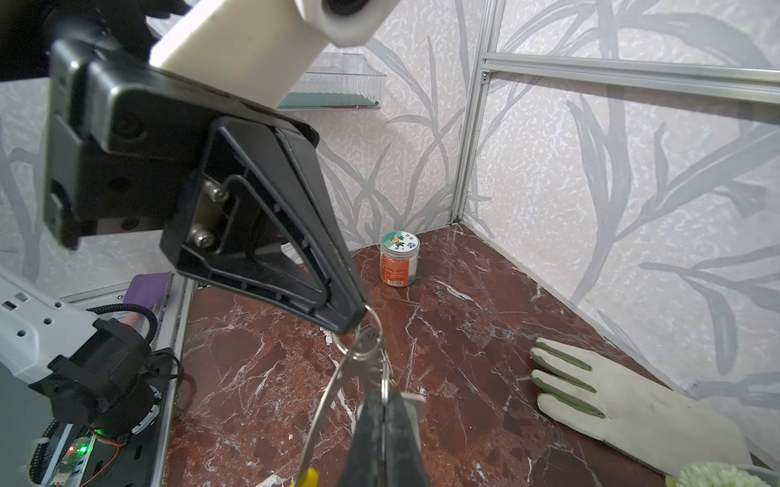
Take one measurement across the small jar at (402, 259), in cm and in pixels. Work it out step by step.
Real span ~ 7.8 cm
Edges: (380, 259), (417, 259)
Apparent span = 417 - 380 = 37 px
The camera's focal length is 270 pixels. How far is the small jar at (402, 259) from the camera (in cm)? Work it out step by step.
Depth = focal length * real span / apparent span = 270 * 7.8 / 37 = 56.9 cm
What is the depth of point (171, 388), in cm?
41.8
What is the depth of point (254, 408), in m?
0.400
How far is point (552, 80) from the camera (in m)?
0.544
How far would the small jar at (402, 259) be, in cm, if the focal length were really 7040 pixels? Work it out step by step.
Depth = focal length * real span / apparent span = 7040 * 7.8 / 37 = 1484.1 cm
